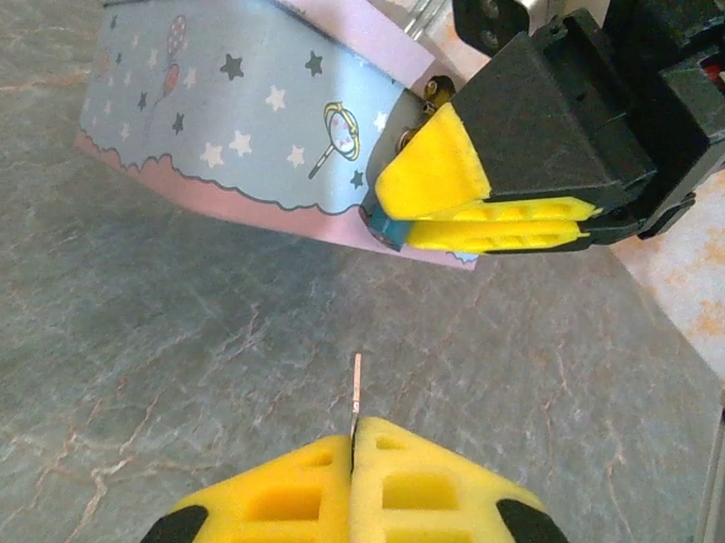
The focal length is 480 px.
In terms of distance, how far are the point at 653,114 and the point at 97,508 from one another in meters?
0.217

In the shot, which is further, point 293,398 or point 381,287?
point 381,287

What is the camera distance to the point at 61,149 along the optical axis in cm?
23.6

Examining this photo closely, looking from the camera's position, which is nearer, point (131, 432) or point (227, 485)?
point (227, 485)

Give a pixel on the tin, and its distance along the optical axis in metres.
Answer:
[232,98], 0.126 metres

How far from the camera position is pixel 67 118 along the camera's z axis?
24.9 centimetres

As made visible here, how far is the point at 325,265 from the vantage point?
301mm

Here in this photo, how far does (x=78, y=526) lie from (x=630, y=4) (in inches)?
9.36

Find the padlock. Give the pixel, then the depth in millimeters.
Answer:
[386, 231], 170 millimeters

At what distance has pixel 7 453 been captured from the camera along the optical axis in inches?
6.14

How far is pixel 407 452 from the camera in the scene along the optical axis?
3.10 inches

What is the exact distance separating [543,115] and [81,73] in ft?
0.869

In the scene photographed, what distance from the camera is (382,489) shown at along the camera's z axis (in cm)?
6.9

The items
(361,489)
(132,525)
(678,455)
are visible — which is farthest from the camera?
(678,455)

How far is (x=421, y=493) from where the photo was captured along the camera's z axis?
0.072m

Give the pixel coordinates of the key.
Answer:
[357, 382]

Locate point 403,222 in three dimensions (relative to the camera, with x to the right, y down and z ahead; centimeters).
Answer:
(1.5, -1.8, 17.6)

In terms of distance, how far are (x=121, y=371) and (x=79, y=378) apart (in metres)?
0.016

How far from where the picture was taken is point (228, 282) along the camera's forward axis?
0.250 m

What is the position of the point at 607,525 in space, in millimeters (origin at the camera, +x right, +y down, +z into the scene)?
(159, 165, 316)
